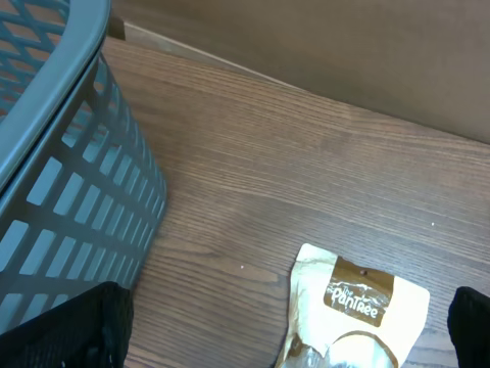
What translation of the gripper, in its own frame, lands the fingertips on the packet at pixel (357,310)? 3.0 in right; 8.2 in down; 7.6 in forward.
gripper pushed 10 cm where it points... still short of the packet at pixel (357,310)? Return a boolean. True
